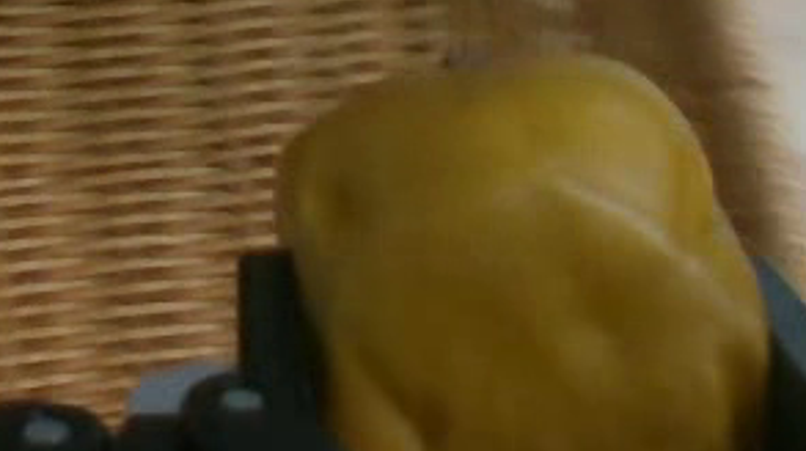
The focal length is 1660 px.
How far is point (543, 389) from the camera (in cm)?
14.8
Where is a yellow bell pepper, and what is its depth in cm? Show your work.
Pixel: (529, 295)
Opposite edges: (329, 368), (759, 304)
Apparent size = √((759 − 329)² + (368 − 304)²) = 435 px
Actual size ≈ 4.0 cm
Distance from the camera = focal length × actual size ÷ apparent size = 1660 × 4.0 ÷ 435 = 15.3 cm
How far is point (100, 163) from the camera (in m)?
0.38
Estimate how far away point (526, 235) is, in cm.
15.0
